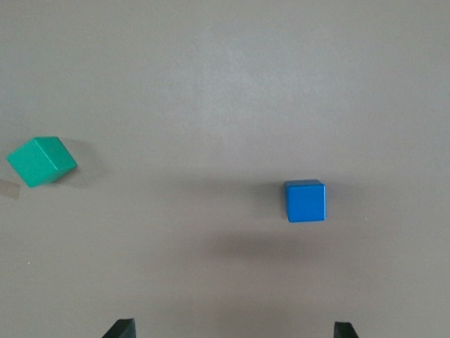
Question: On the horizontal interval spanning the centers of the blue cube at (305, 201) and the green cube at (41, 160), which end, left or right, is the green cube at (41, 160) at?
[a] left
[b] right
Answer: [a]

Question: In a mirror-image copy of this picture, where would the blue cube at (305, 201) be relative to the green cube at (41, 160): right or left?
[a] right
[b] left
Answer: [b]

